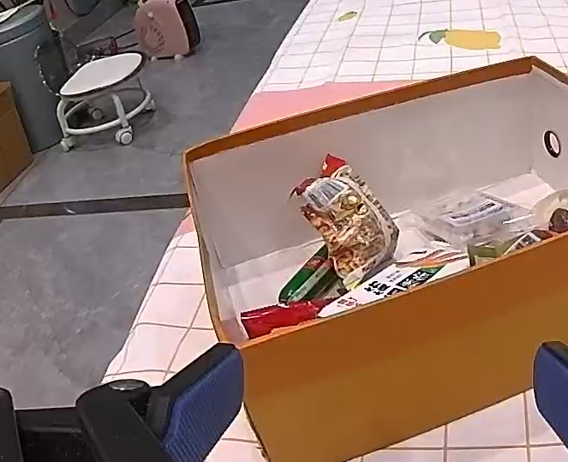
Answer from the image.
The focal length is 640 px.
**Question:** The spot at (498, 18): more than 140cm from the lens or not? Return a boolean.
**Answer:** false

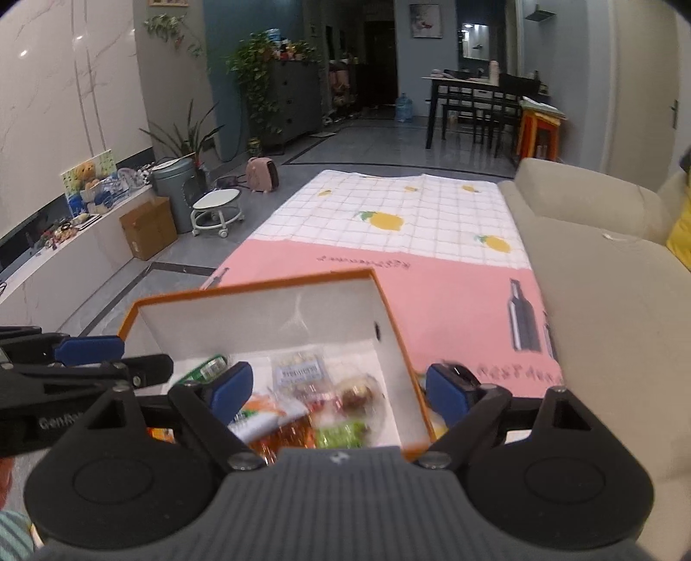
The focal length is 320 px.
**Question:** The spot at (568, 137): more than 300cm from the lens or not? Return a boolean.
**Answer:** false

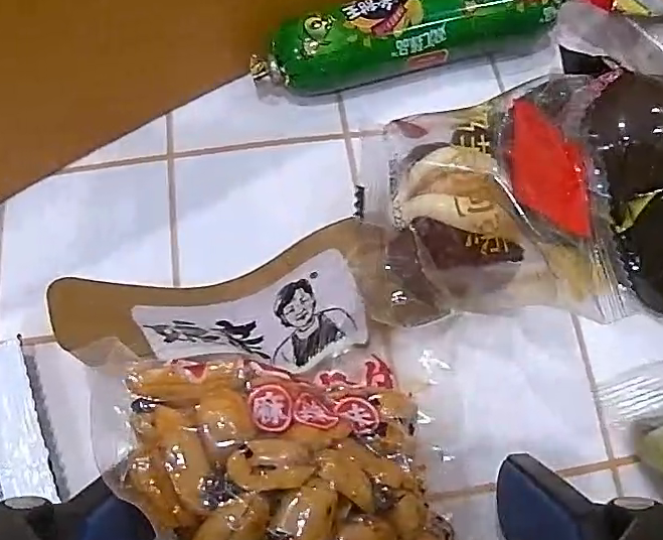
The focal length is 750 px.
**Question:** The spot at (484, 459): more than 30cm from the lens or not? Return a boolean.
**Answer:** false

